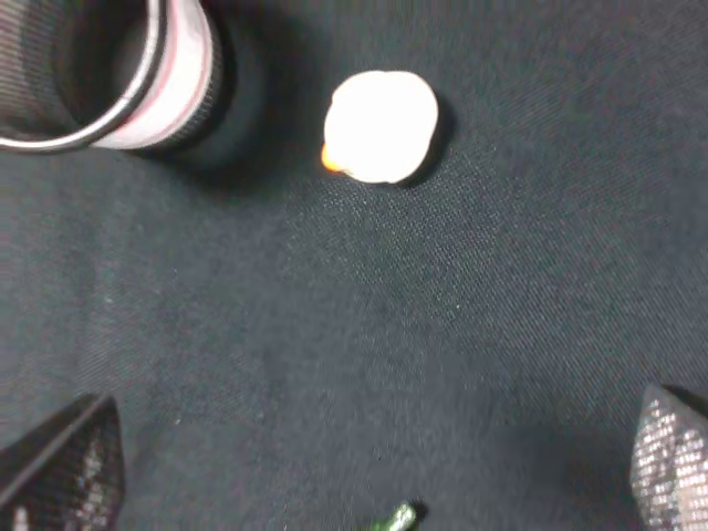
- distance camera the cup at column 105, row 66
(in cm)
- Approx. 31.3 centimetres.
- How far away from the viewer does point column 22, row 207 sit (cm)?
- Approx. 32.5 centimetres.
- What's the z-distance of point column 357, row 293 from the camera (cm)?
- Approx. 32.0 centimetres.
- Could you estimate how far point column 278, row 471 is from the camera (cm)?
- Approx. 33.3 centimetres.
